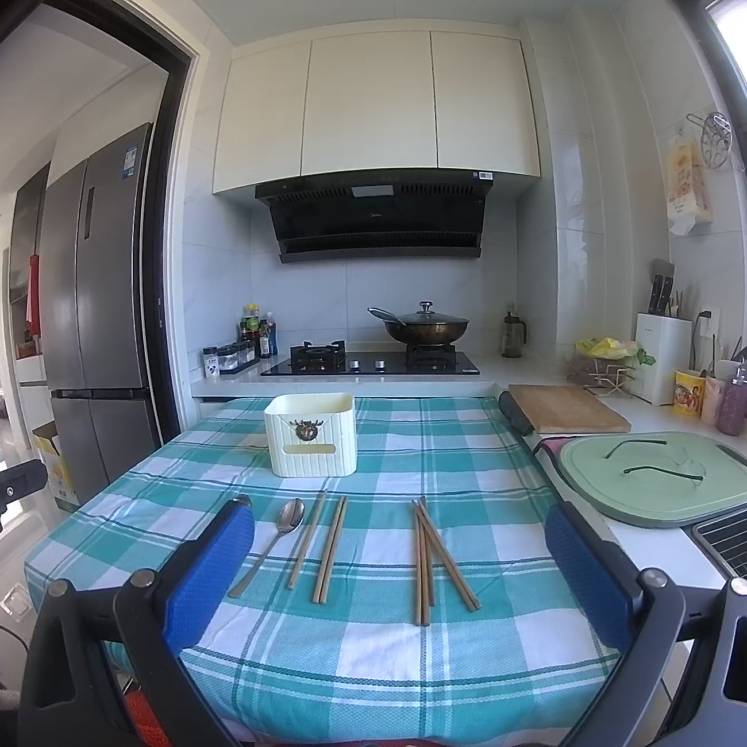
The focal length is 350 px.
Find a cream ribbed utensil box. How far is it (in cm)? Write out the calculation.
Pixel: (310, 429)
Edge pixels: (267, 437), (355, 433)
Size in the image = √((355 − 267)² + (437 − 433)²) = 88 px
True size ≈ 15.7 cm
Distance from the camera = focal length × true size / size in the image = 350 × 15.7 / 88 = 62.4 cm
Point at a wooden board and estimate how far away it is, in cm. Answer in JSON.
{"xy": [552, 408], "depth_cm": 72.5}
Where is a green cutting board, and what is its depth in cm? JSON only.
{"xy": [683, 478], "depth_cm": 38.9}
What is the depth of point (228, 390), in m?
1.083
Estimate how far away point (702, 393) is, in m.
0.657
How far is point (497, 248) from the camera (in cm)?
144.6
